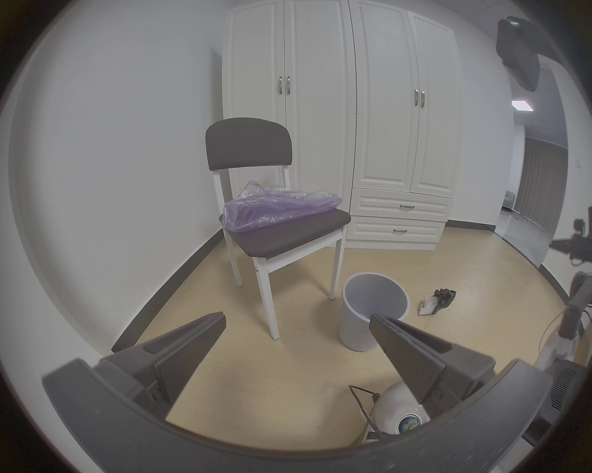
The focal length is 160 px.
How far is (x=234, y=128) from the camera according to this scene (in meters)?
0.518

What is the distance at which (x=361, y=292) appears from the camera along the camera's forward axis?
590mm

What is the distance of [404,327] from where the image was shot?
6.3 cm

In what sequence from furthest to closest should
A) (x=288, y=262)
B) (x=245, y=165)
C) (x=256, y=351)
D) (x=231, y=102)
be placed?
(x=231, y=102)
(x=245, y=165)
(x=256, y=351)
(x=288, y=262)

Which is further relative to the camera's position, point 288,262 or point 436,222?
point 436,222

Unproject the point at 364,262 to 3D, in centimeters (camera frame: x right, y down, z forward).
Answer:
(45.1, 16.8, 99.5)

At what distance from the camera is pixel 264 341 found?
56.1 cm

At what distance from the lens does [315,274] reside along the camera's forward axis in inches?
36.12

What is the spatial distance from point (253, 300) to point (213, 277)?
0.333 meters

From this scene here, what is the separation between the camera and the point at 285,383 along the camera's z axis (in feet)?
1.371

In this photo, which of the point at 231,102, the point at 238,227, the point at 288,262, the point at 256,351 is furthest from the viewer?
the point at 231,102

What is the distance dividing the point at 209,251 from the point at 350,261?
1.021 metres

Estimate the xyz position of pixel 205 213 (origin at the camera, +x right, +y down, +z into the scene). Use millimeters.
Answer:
(-665, -176, 1086)

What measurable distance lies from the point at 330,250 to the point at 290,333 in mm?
680

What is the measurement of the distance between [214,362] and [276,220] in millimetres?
576

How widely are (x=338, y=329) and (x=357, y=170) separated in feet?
2.791

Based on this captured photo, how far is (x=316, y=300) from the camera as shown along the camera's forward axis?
2.440 ft

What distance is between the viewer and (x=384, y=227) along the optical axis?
3.365 feet

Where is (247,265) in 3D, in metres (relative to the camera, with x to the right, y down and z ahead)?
(-0.305, 0.183, 0.992)

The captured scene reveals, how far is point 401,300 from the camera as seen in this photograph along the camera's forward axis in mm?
463

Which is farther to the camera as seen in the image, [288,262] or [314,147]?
[314,147]

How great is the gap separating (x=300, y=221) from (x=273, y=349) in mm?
490

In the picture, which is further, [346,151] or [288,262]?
[346,151]
